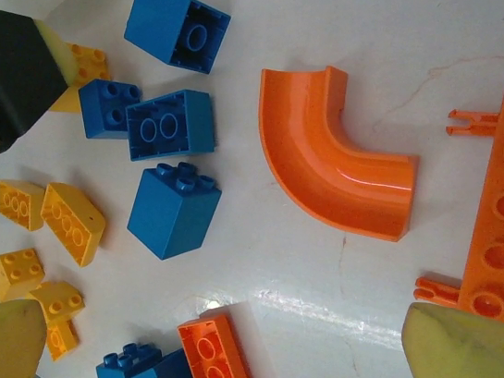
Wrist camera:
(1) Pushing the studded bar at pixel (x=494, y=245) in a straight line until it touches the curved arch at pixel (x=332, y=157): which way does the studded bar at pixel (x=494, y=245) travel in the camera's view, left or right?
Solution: left
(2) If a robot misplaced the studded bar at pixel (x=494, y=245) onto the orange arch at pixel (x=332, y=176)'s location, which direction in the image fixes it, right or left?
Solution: right
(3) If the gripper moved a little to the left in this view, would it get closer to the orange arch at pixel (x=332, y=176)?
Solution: no
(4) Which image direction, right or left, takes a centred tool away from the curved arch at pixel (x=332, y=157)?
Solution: left
